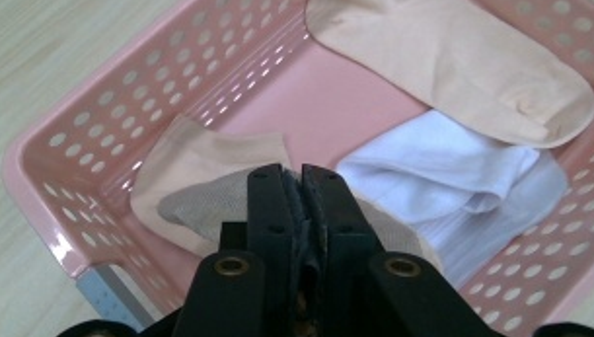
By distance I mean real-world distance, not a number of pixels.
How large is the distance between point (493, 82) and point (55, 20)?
0.29 meters

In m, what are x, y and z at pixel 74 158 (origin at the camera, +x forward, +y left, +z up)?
(0.208, 0.115, 0.005)

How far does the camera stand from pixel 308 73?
27.9 centimetres

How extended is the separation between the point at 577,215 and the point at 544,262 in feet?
0.10

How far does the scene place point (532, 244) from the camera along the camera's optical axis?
0.754 ft

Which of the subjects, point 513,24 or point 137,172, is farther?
point 513,24

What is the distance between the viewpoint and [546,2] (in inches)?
10.47

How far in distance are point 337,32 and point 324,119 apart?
0.197ft

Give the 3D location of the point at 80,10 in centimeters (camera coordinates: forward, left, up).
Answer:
(28.0, 15.0, 11.0)

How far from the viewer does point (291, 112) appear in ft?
0.89

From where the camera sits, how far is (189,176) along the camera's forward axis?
237 mm

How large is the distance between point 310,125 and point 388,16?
0.09m

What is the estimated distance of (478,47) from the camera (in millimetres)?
286

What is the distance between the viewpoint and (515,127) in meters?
0.27

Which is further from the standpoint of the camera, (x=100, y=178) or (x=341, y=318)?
(x=100, y=178)

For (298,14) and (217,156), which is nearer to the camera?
(217,156)

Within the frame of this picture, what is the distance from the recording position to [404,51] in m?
0.28
